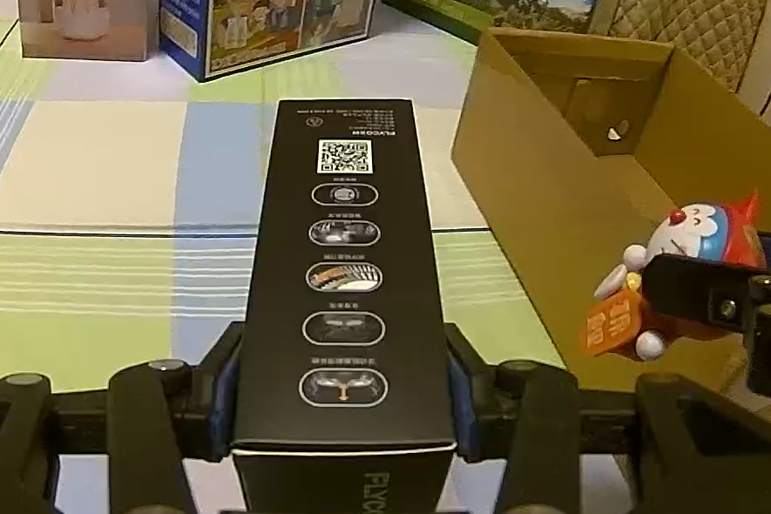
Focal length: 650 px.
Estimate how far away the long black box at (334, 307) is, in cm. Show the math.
Real size: about 4.1 cm
Endpoints: (248, 307), (440, 307)
Size in pixels = 440 - 248 = 192 px
Distance from the camera = focal length * real size / size in pixels = 650 * 4.1 / 192 = 13.9 cm
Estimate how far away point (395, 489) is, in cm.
11.5
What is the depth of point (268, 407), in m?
0.12
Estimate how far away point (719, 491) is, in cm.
5.8
